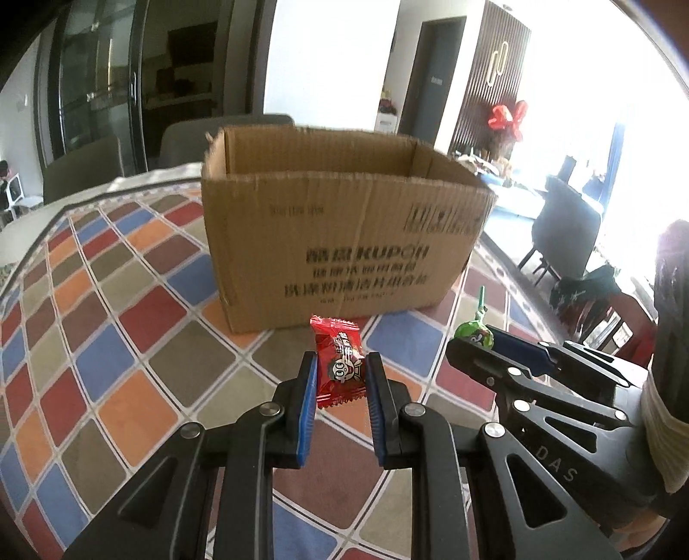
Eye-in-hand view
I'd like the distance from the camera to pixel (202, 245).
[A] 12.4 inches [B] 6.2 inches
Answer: A
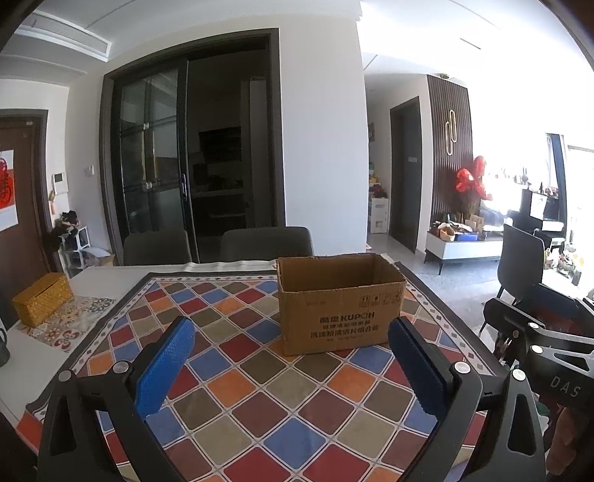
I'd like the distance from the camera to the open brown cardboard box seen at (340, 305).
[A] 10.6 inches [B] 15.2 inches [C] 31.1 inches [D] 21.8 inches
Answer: B
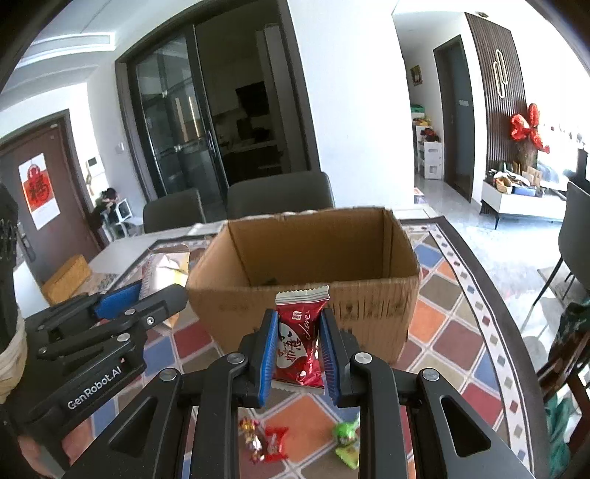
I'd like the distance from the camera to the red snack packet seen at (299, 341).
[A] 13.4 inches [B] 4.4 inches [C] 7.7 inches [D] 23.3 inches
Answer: B
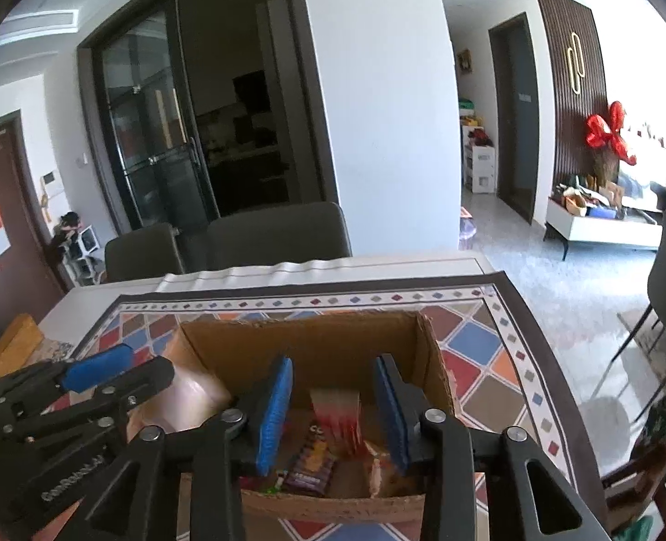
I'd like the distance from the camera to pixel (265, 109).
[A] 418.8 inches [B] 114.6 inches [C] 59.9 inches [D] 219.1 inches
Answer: B
